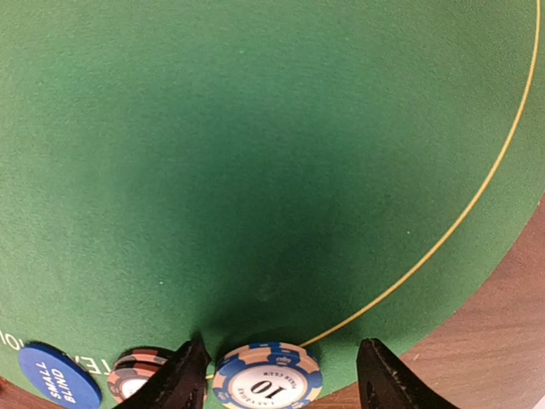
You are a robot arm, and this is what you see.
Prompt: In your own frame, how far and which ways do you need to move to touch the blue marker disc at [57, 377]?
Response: 10.4 centimetres left; 2.4 centimetres down; 1.3 centimetres back

